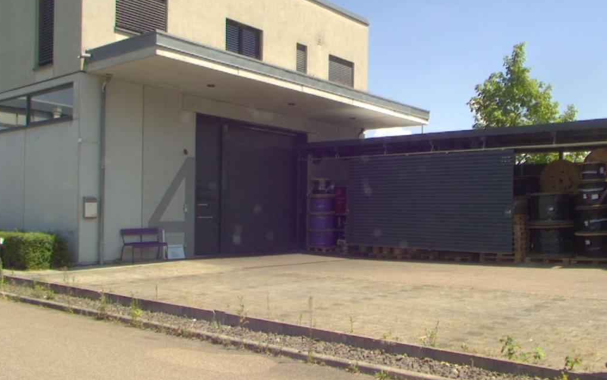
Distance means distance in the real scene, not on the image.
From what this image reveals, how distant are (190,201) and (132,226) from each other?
6.74 ft

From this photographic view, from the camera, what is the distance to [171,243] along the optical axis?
55.5 ft

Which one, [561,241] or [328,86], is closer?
[561,241]

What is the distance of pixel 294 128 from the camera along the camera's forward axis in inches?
825

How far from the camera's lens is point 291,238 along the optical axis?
70.1 ft

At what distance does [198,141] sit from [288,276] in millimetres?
6488

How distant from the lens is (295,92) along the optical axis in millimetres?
16902

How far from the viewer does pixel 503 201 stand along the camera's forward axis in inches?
627

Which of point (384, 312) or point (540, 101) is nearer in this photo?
point (384, 312)

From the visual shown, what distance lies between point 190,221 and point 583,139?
11.6 meters

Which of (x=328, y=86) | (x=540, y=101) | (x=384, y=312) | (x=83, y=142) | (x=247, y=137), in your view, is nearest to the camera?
(x=384, y=312)

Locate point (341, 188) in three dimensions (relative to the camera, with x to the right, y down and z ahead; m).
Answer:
(1.43, -0.05, 21.72)

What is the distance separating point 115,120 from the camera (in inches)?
617

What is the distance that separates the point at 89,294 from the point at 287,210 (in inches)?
456

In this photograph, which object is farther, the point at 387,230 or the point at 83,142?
the point at 387,230

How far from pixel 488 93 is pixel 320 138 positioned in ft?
26.0

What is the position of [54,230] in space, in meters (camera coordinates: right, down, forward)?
(-6.56, 1.05, 15.60)

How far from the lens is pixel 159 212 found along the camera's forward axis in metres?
16.7

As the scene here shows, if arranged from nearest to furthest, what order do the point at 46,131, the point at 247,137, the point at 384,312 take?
the point at 384,312 < the point at 46,131 < the point at 247,137

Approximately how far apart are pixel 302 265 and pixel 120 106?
249 inches

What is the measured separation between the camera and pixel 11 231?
1544 cm

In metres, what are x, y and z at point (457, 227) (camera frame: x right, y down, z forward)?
(4.43, 1.06, 16.74)

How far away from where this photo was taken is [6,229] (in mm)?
16199
